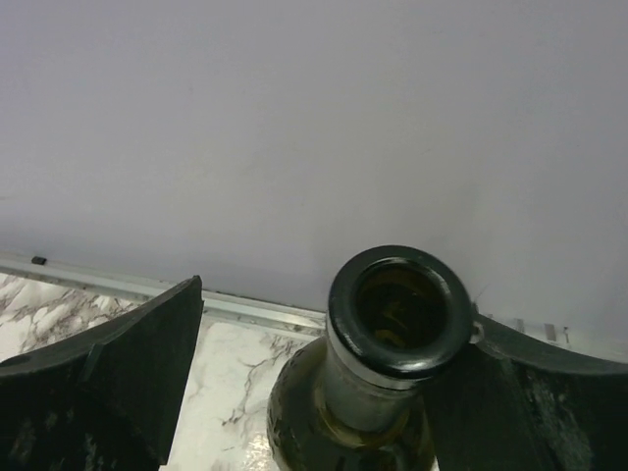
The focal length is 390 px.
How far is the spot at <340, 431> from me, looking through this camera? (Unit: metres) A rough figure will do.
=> Around 0.12 metres
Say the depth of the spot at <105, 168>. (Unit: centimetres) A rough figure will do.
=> Around 31 centimetres
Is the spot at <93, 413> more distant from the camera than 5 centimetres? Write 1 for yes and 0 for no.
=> 1
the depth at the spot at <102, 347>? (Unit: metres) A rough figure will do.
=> Around 0.08 metres
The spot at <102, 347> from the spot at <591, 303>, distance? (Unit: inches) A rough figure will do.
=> Around 15 inches
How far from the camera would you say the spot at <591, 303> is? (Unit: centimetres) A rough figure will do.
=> Around 33 centimetres
